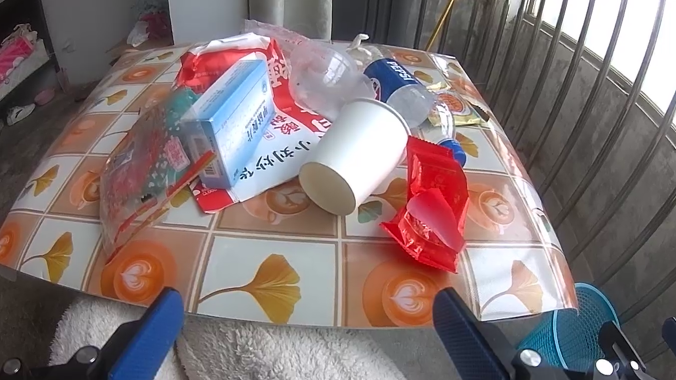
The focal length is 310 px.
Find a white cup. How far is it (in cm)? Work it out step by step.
Position in the image: (354, 156)
Edges: (324, 134), (384, 179)
Apparent span = √((384 - 324)² + (179 - 134)²) = 75 px
True span ≈ 5.6 cm
Distance = focal length × true span / apparent span = 310 × 5.6 / 75 = 23.1 cm
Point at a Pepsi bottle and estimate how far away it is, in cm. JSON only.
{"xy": [397, 90], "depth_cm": 28.8}
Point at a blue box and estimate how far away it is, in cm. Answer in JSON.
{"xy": [229, 120], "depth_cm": 23.1}
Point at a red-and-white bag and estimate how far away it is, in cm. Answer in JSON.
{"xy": [274, 150], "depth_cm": 29.2}
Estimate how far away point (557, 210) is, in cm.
83.0
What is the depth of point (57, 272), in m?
0.193
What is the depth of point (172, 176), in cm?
19.1
